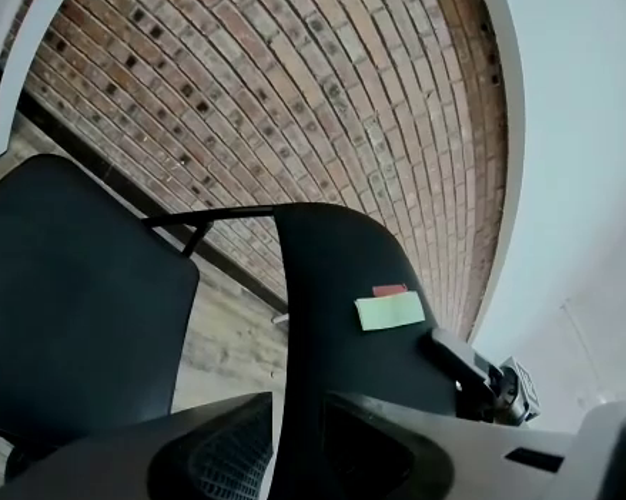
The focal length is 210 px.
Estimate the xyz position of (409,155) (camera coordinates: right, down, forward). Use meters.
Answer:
(0.358, -0.356, 0.765)

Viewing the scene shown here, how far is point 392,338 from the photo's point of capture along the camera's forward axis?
0.19m

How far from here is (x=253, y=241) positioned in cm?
95.5

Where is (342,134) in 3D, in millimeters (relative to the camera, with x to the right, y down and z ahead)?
(102, -385, 696)

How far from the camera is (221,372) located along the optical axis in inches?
29.12

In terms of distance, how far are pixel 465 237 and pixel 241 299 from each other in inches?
49.68

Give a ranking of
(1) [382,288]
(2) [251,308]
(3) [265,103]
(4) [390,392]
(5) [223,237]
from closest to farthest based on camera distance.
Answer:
(4) [390,392]
(1) [382,288]
(3) [265,103]
(5) [223,237]
(2) [251,308]

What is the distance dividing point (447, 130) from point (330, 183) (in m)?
0.48

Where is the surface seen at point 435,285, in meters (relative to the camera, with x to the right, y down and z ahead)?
(0.838, 0.219, 1.363)

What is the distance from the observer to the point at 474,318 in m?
1.85

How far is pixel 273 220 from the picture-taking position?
89.1cm

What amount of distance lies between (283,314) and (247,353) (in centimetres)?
45.6

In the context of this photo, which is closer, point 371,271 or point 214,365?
point 371,271

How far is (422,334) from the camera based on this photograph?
0.648 feet

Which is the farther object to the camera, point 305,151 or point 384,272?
point 305,151

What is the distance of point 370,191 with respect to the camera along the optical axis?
0.85 meters

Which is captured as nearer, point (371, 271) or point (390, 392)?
point (390, 392)

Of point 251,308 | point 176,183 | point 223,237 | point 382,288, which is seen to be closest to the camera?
point 382,288

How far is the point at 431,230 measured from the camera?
3.355 ft

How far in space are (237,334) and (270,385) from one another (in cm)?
32.8

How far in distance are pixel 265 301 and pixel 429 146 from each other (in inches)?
44.27

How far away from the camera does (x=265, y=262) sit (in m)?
1.05

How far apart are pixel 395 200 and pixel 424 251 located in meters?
0.41
